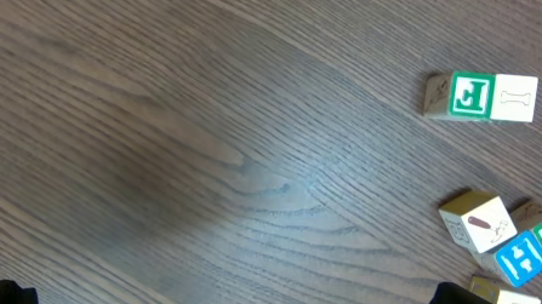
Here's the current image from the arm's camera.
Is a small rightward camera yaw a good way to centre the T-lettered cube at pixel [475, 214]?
yes
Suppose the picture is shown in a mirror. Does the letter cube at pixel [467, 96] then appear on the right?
no
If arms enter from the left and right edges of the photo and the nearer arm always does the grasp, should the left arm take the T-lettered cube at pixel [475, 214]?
no
